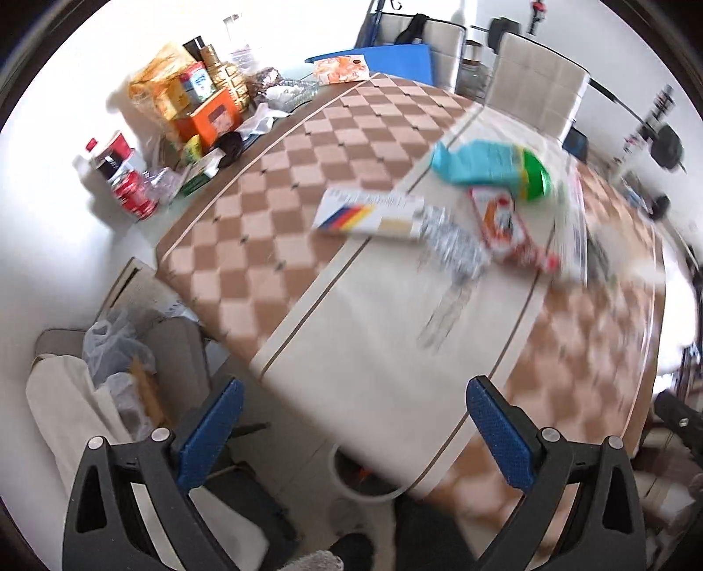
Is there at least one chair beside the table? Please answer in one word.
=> Yes
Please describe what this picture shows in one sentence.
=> The picture shows a table with a brown checkered covering and a plain light strip, on which several packages and a crumpled silvery item are placed, with chairs around it and a two-fingered gripper in the foreground.
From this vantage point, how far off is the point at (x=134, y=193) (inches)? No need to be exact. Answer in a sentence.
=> Seen from the camera, the point at (x=134, y=193) lies at a depth of 14 inches.
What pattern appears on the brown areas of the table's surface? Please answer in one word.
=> Checkered
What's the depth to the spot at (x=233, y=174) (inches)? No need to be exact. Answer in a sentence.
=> Relative to the camera, the spot at (x=233, y=174) sits at a depth of 16 inches.
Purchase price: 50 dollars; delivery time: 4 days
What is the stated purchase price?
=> The stated purchase price is 50 dollars.
